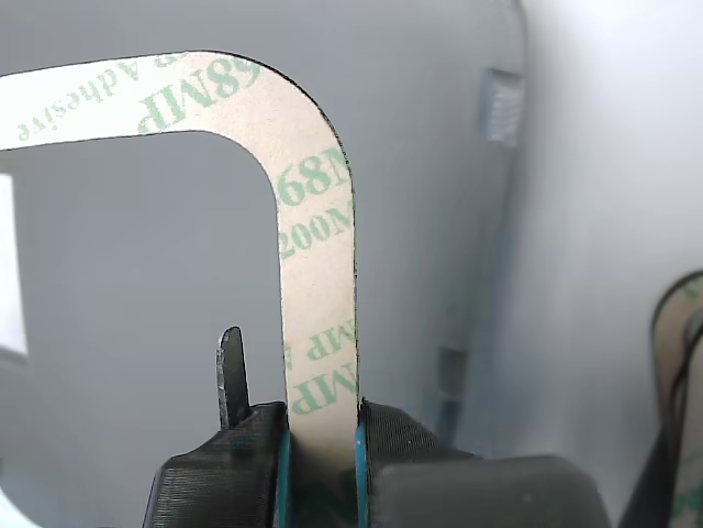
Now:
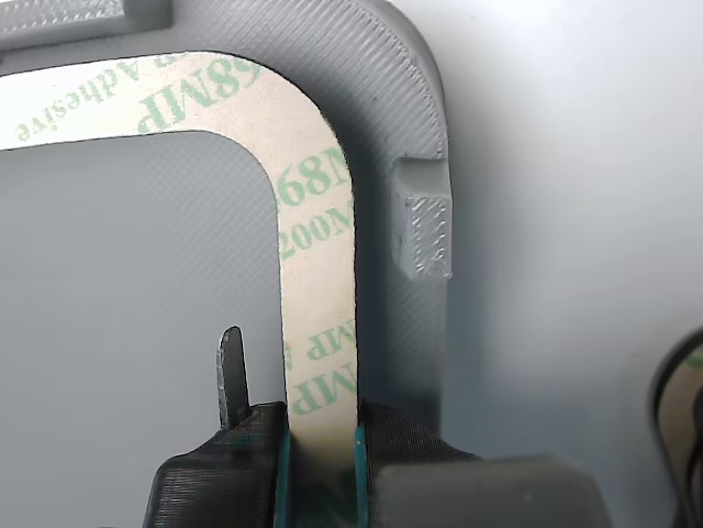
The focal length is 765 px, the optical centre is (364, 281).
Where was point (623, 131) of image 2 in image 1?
[654, 98]
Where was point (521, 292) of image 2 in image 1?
[553, 202]
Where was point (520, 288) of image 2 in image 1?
[553, 199]
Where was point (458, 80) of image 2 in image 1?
[538, 32]
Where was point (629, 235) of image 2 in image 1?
[645, 179]
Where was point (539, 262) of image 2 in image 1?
[572, 182]
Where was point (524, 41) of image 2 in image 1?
[592, 15]
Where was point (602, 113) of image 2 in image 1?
[641, 81]
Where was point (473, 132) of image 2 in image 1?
[542, 72]
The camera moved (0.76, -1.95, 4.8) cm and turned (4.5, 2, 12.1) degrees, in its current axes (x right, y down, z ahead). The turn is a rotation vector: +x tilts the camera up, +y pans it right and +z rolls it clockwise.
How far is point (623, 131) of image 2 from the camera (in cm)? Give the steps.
In image 1: (654, 98)
Lens distortion: too large to triangulate
Depth by eye: about 16.2 cm
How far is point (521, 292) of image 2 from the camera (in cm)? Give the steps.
In image 1: (553, 202)
Lens distortion: too large to triangulate
Depth by eye: about 18.0 cm
